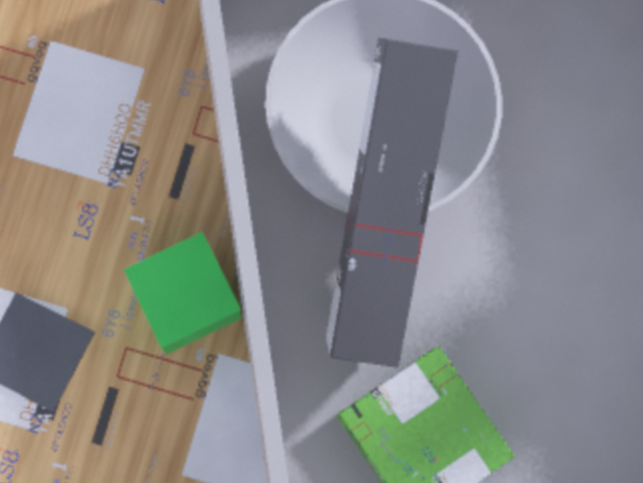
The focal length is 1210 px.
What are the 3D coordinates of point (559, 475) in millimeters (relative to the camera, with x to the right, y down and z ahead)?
(146, 144, 745)

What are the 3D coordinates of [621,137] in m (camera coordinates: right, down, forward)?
(0.191, -0.066, 0.783)

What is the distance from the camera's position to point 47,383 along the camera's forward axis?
734 millimetres

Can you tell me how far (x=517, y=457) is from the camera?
29.35 inches

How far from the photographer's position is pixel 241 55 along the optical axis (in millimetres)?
777

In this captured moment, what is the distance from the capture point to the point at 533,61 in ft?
2.586

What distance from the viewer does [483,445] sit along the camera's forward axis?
718mm

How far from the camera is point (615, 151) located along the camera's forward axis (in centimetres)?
78.2

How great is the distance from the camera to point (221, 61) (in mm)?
654

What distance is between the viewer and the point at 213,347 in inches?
29.44
